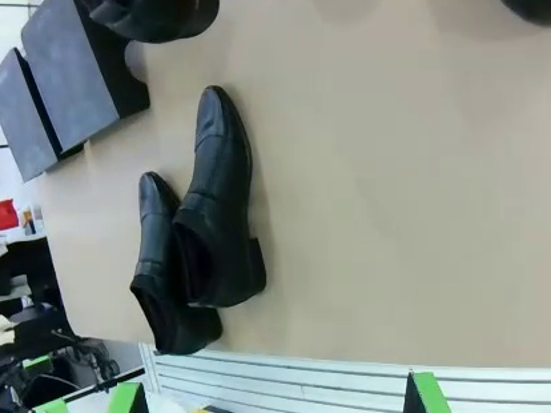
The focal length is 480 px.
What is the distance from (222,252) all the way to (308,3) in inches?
11.70

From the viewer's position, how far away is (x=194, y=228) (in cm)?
54.1

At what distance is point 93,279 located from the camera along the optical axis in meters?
0.94

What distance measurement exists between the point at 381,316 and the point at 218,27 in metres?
0.41

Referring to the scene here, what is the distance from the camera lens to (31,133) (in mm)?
861

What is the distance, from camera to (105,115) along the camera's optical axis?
689 millimetres

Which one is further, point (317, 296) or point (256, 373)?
point (256, 373)

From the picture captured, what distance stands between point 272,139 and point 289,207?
83 millimetres

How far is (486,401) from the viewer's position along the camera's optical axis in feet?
1.84

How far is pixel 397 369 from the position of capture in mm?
652

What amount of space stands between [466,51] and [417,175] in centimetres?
12.9

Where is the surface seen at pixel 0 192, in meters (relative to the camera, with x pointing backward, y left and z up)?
(-3.944, 2.513, 0.172)

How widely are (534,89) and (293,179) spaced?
11.28 inches

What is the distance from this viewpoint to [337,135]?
0.51 m

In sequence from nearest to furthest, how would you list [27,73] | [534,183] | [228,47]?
[534,183] → [228,47] → [27,73]

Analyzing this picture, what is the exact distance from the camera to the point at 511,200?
39.6 centimetres

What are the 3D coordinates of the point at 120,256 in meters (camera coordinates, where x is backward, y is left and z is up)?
(-0.850, 0.284, -0.089)

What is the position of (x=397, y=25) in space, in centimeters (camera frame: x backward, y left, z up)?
(-44.2, -11.8, 17.8)

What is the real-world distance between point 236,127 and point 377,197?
197mm

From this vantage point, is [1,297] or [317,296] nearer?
[317,296]

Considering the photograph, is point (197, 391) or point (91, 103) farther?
point (197, 391)

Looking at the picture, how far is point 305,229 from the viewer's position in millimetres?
558

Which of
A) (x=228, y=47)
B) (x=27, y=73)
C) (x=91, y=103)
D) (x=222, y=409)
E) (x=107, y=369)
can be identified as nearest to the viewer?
(x=228, y=47)
